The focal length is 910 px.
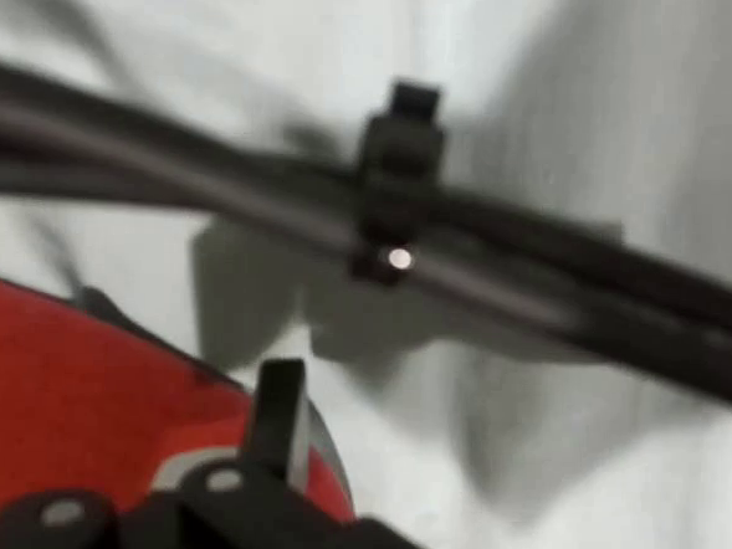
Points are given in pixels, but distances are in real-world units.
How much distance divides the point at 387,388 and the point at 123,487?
59mm

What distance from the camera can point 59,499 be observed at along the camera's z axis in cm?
10.8

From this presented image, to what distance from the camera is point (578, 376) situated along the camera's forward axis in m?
0.19

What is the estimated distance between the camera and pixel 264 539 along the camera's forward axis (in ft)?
0.33

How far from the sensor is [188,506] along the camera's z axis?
11.1cm

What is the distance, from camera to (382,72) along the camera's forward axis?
0.565 feet

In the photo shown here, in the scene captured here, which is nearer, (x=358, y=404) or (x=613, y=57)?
(x=613, y=57)

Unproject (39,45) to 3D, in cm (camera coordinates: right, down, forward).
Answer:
(-6.0, -4.2, 17.0)

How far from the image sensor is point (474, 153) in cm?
17.7

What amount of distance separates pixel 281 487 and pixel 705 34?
0.12 m

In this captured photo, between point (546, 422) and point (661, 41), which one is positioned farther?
point (546, 422)

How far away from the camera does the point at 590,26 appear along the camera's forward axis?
0.17 metres

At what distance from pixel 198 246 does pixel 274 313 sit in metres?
0.02

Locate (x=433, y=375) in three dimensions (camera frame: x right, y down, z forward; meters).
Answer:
(0.014, 0.022, 0.193)

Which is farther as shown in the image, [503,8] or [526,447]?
[526,447]

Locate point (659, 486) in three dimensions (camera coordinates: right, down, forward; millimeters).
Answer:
(65, 47, 200)

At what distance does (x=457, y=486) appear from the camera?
0.656 feet

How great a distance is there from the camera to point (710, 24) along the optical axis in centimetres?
17.1

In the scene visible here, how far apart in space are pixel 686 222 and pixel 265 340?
89mm

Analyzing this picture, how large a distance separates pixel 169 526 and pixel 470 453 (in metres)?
0.10
